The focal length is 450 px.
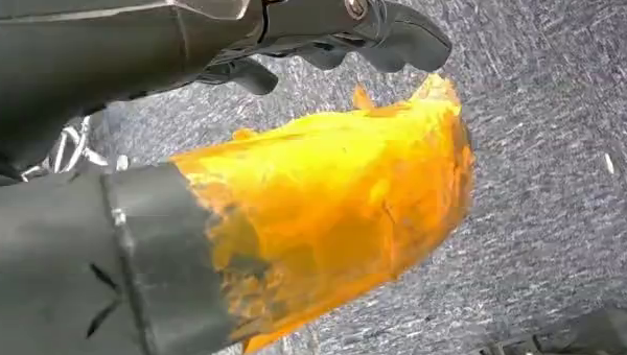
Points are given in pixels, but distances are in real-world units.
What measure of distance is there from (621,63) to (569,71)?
0.05 m

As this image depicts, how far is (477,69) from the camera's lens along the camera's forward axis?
0.55 meters

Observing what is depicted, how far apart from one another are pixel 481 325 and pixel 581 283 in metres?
0.12

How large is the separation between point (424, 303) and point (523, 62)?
31.7 cm

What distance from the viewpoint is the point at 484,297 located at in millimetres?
515

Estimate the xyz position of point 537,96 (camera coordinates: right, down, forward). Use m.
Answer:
(0.260, -0.094, 0.504)

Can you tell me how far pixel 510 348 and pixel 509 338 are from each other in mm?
10

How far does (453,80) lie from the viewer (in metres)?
0.56

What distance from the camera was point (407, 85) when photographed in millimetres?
597

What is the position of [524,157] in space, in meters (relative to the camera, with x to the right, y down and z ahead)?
(0.244, -0.024, 0.506)

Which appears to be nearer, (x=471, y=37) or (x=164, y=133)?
(x=471, y=37)

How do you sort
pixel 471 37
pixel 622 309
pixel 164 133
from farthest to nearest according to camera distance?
pixel 164 133 → pixel 471 37 → pixel 622 309

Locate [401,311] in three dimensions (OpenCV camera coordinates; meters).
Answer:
(0.114, 0.172, 0.570)

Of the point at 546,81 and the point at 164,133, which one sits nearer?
the point at 546,81

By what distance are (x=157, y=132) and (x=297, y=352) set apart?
1.665 feet

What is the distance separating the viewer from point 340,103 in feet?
2.15

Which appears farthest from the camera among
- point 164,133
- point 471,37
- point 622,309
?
point 164,133

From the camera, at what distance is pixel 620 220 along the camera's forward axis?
17.51 inches

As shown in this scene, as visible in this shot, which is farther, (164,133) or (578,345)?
(164,133)

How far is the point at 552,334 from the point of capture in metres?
0.47

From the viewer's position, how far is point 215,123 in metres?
0.80

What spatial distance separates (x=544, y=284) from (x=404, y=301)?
0.17 metres

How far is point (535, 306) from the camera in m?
0.48
